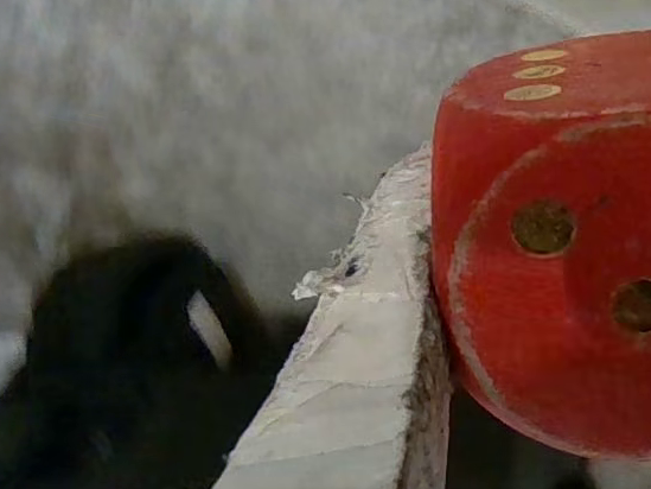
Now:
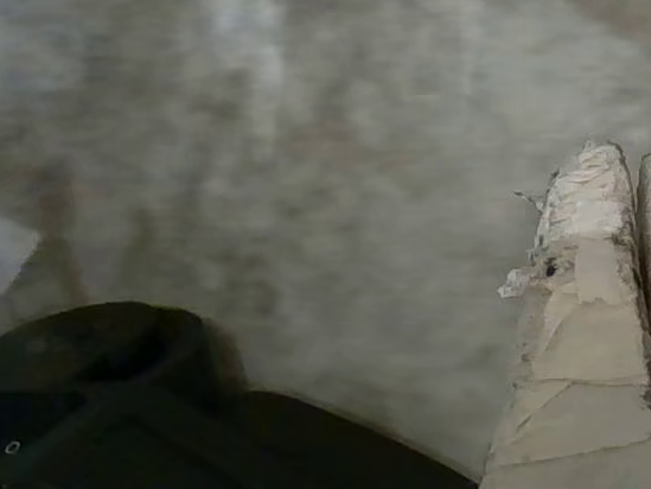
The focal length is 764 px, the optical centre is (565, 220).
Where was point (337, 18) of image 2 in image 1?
out of view
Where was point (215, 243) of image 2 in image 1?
[104, 212]
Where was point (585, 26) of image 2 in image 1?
out of view
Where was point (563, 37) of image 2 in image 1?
out of view
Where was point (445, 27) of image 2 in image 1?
out of view
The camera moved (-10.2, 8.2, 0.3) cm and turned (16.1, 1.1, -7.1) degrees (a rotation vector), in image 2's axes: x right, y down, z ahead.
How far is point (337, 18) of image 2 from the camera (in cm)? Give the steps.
In image 1: out of view, so can't triangulate
Estimated depth ~ 44.9 cm
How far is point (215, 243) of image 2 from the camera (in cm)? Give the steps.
In image 1: (104, 212)
Lens distortion: small
Corrected for the turn = (104, 212) rotated by (-16.1, -1.1, 7.1) degrees = (62, 371)
Shift in x = 62 - 215 = -153 px
Pixels from centre = 62 - 565 = -503 px
Depth = (focal length * move right - pixels from centre * move ahead) / shift = (764 * (-10.2) - (-503) * 0.3) / (-153) = (-7792.8 - (-150.9)) / (-153) = -7641.9 / (-153) = 49.9 cm
